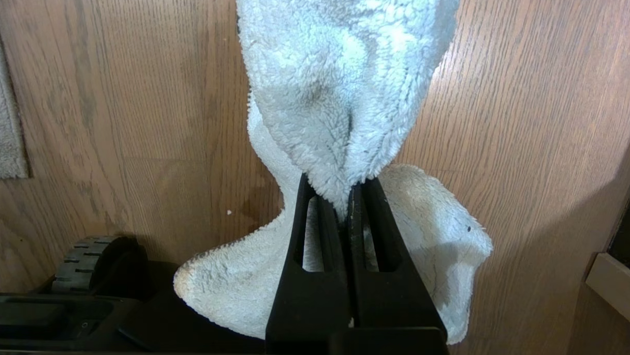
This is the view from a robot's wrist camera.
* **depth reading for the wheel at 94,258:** 44.2 cm
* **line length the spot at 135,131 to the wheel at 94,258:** 18.6 cm
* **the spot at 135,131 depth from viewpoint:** 48.1 cm
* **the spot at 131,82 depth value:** 45.7 cm
